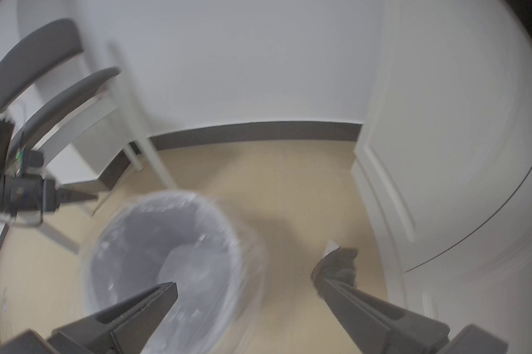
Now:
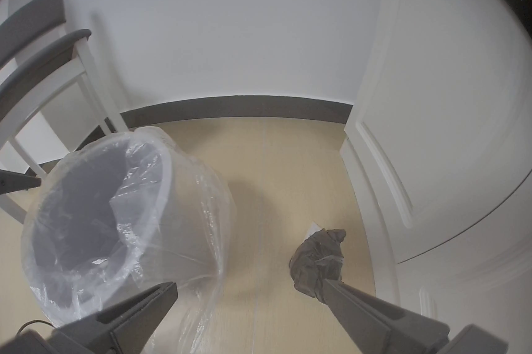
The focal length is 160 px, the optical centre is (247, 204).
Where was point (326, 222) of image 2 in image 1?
[342, 238]
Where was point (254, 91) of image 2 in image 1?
[269, 117]
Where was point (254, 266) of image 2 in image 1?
[280, 280]
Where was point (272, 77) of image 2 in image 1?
[285, 103]
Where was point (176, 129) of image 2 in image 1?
[199, 153]
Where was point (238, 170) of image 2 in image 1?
[260, 194]
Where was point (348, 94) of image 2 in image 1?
[357, 114]
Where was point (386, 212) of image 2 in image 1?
[394, 228]
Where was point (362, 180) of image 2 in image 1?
[372, 198]
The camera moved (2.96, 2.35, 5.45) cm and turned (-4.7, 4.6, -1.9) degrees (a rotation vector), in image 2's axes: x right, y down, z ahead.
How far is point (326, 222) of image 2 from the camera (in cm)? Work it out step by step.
In image 1: (342, 238)
Lens distortion: too large to triangulate
Estimated depth ≈ 36.2 cm
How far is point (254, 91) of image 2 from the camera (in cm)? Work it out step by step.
In image 1: (269, 117)
Lens distortion: too large to triangulate
Estimated depth ≈ 53.5 cm
